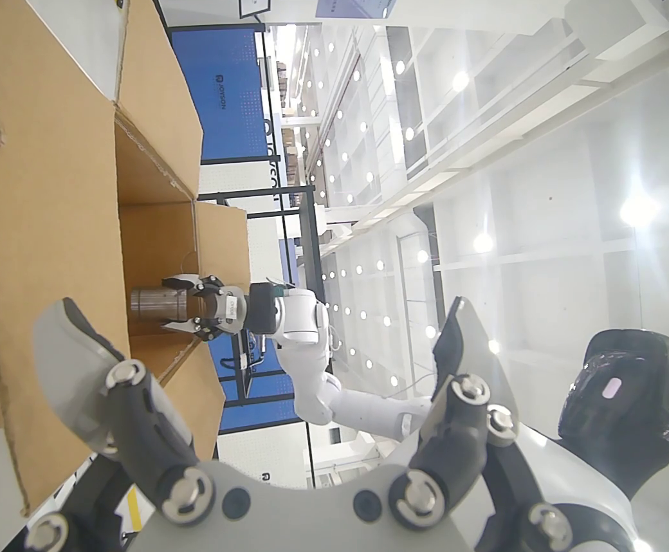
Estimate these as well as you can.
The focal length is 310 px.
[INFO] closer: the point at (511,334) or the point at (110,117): the point at (110,117)
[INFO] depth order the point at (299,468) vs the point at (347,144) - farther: the point at (347,144)
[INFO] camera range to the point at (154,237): 0.48 metres
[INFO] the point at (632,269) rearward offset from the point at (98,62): 1.91 metres
